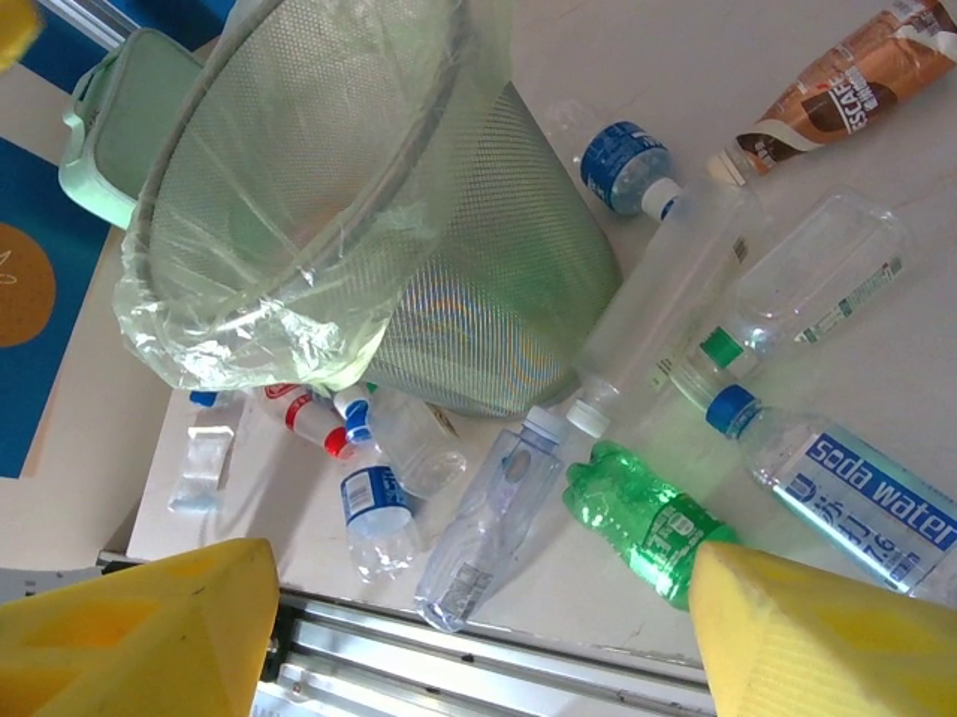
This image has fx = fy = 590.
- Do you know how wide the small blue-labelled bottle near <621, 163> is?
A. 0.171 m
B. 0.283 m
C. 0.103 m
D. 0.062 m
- D
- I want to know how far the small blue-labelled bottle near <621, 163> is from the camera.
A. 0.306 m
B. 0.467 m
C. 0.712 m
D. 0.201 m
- B
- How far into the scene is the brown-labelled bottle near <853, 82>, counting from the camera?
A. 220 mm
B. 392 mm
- B
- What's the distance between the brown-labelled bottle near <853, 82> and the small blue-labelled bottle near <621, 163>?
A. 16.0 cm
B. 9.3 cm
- A
